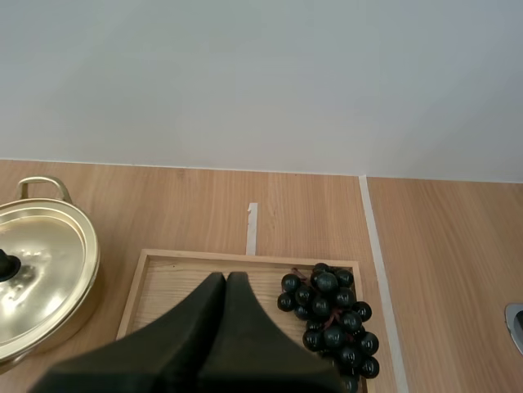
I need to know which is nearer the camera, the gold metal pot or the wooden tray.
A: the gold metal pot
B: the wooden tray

A: the gold metal pot

